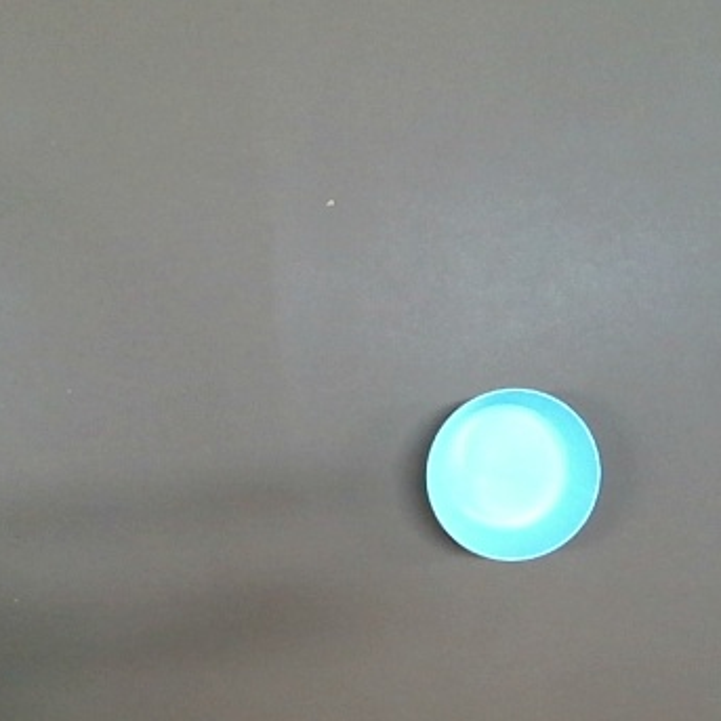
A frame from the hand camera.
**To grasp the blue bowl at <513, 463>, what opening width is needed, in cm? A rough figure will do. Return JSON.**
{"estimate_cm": 12}

